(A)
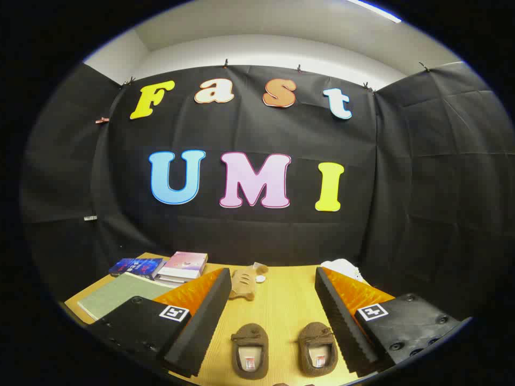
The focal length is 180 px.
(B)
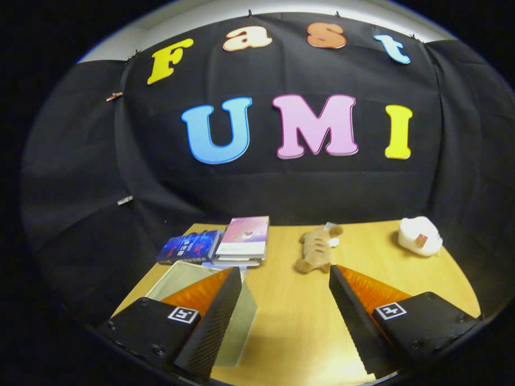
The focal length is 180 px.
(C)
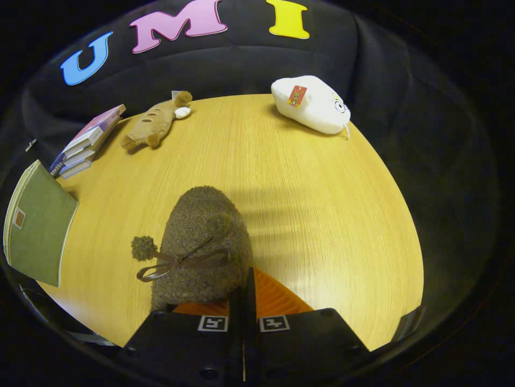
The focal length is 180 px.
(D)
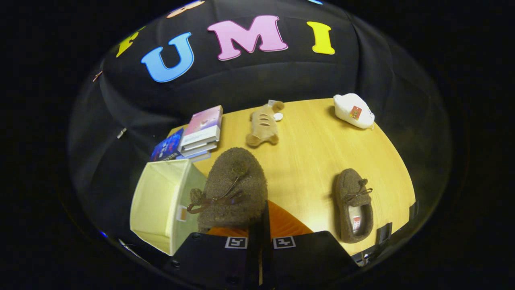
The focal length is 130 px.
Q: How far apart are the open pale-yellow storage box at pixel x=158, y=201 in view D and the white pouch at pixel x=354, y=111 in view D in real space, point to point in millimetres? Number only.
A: 761
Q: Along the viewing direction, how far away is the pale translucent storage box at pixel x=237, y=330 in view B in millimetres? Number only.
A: 265
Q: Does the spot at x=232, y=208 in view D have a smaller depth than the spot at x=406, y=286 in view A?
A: Yes.
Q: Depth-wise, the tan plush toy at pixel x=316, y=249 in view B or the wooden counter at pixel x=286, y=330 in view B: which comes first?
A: wooden counter
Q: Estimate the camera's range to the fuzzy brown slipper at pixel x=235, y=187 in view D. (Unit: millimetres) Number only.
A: 125
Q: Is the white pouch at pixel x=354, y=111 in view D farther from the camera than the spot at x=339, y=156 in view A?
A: No.
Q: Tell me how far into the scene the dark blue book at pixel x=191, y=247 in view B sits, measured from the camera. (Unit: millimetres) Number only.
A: 628
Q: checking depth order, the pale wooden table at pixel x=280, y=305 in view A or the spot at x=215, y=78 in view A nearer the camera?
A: pale wooden table at pixel x=280, y=305 in view A
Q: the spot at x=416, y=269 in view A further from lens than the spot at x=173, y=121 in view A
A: No.
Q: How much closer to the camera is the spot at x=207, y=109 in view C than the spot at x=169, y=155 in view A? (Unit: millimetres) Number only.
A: 377
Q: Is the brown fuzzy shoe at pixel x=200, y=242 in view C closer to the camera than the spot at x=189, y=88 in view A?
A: Yes.
